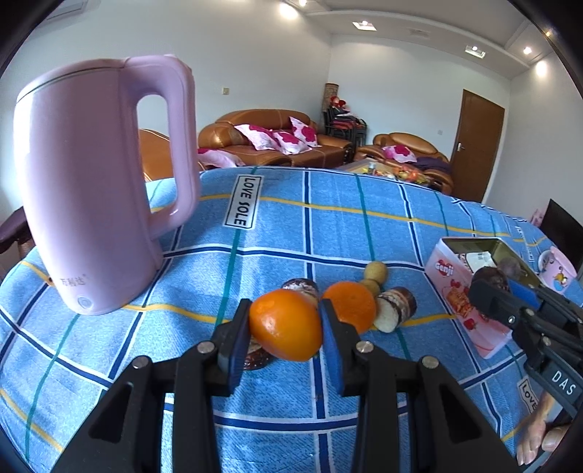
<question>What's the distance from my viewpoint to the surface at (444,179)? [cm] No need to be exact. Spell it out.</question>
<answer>two hundred forty-two centimetres</answer>
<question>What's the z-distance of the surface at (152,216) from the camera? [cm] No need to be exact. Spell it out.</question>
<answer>nineteen centimetres</answer>
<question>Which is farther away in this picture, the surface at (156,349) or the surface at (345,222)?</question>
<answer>the surface at (345,222)</answer>
